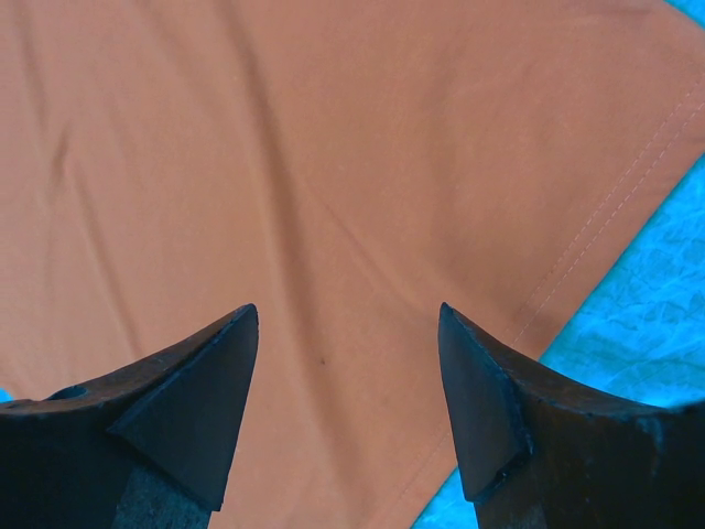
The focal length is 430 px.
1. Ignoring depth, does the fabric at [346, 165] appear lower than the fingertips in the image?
No.
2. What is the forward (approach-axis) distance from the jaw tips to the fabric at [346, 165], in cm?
9.3 cm.
